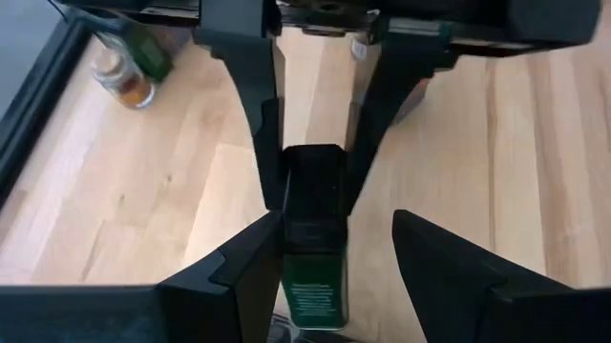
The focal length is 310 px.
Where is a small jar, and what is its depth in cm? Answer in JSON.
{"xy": [115, 70], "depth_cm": 30.8}
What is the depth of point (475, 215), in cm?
29.2
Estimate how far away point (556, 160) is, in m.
0.307
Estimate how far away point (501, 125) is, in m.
0.323
